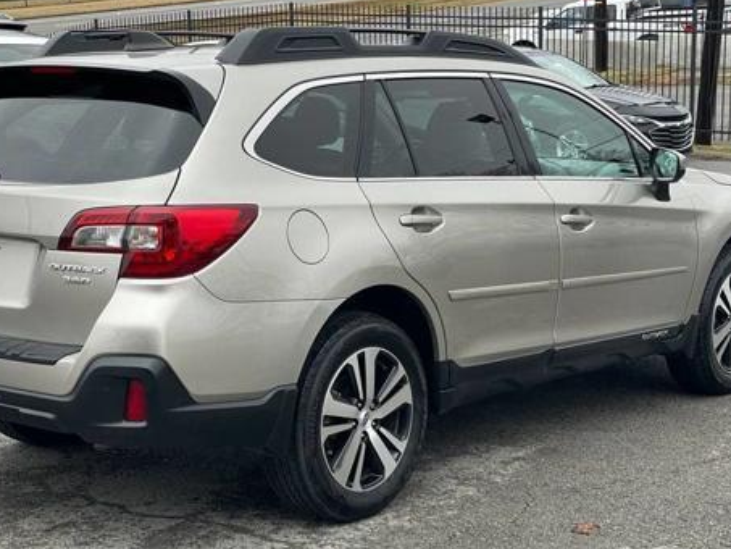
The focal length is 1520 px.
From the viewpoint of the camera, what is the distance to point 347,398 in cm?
536

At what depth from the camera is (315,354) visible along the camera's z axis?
5.20 meters

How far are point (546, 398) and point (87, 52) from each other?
287cm

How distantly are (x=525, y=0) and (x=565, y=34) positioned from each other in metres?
28.2

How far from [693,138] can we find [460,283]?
48.1 ft

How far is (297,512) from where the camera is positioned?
17.8ft

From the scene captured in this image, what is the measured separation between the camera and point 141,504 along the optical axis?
18.4 feet

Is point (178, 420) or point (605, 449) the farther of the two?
point (605, 449)

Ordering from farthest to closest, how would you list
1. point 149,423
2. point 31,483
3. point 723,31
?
point 723,31 > point 31,483 > point 149,423

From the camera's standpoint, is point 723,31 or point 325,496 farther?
point 723,31

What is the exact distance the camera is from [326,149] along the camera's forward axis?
17.8 feet

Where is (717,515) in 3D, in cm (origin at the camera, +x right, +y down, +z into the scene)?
(128, 88, 559)

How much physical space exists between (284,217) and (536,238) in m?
1.40

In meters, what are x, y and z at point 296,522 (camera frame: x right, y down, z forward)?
(-0.25, 0.89, 5.44)

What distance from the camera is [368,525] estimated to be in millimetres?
5428

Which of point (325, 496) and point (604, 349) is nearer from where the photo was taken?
point (325, 496)

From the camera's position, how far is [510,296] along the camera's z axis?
19.6 ft

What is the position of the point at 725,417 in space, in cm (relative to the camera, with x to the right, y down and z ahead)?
(165, 66, 704)

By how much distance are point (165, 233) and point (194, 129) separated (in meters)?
0.45

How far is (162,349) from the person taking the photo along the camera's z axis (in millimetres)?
4749

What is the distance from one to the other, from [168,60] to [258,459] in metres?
1.67

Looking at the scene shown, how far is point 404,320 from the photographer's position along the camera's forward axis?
569 cm

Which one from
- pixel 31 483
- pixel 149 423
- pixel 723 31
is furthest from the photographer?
pixel 723 31
